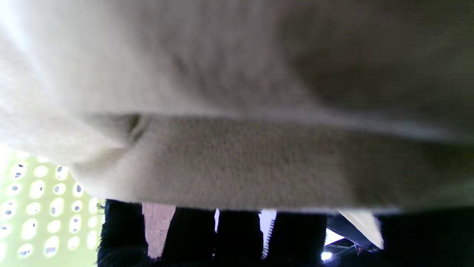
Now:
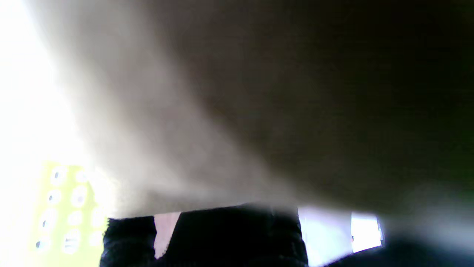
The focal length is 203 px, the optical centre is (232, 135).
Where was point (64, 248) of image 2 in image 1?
[46, 252]
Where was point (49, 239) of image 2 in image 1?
[31, 245]
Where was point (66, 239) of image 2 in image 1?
[47, 244]
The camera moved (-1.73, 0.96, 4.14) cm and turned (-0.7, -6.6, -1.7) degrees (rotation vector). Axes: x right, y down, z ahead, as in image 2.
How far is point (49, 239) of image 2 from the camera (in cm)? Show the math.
Match in image 1: (31, 245)
Lens distortion: too large to triangulate
Estimated depth ~ 15.3 cm
